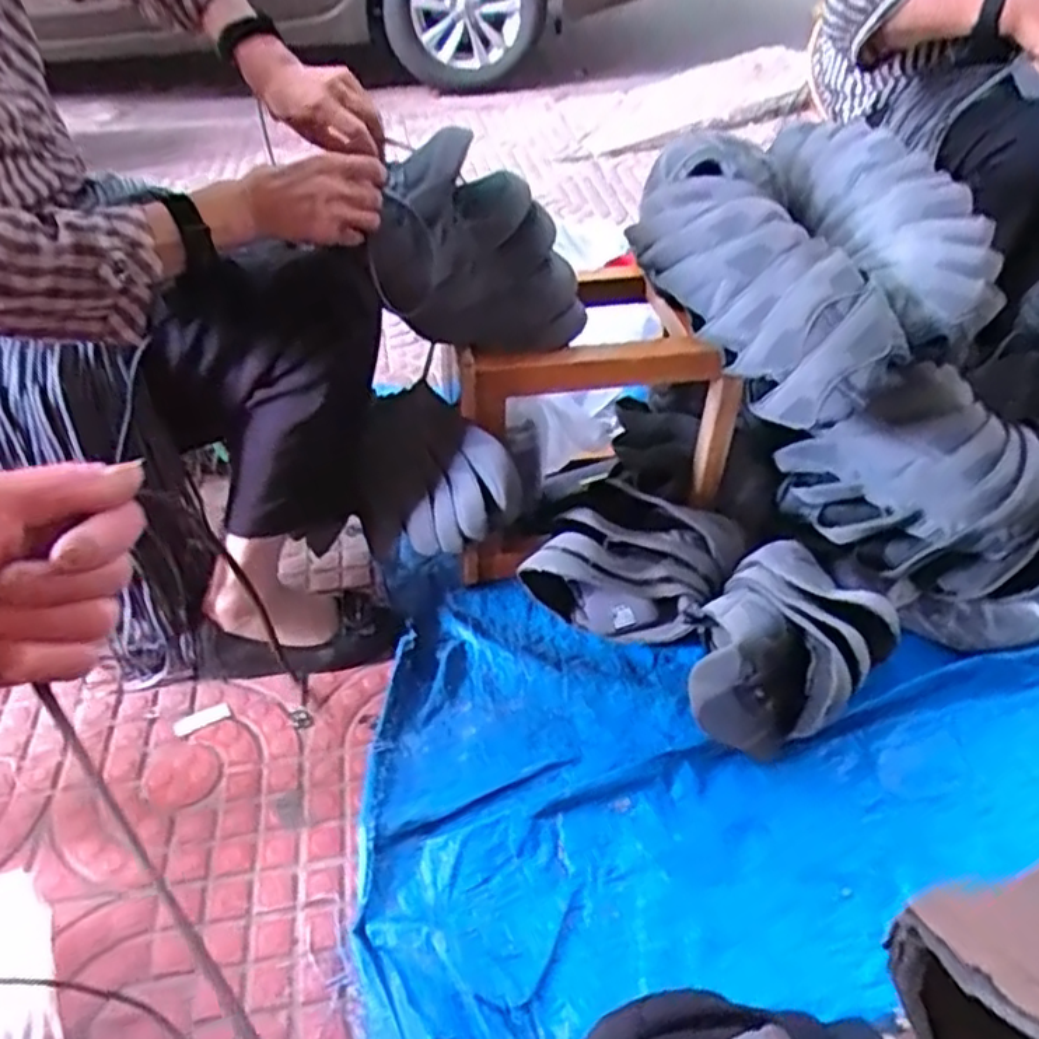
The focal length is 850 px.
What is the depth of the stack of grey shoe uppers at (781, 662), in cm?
89.8
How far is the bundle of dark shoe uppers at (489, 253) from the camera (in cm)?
88.0
